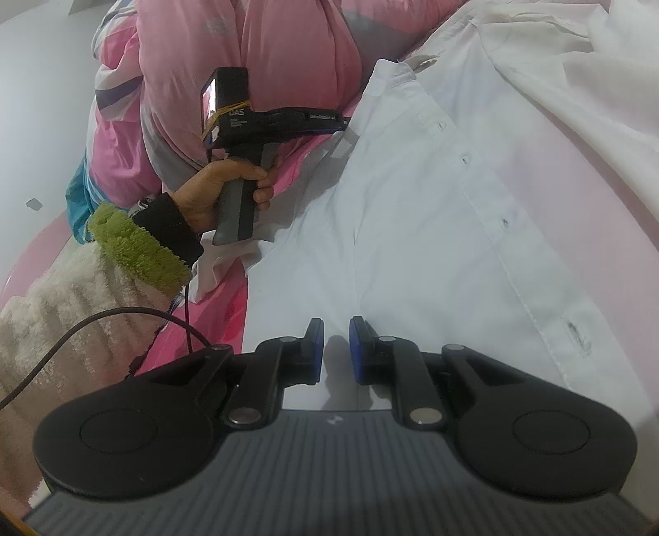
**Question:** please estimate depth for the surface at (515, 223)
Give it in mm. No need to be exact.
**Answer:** Roughly 126 millimeters from the viewpoint.

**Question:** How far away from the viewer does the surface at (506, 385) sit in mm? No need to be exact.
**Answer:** 63 millimeters from the camera.

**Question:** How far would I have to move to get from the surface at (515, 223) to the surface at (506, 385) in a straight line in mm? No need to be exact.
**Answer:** The distance is about 90 millimeters.

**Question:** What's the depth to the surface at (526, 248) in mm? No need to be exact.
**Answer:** 114 millimeters from the camera.

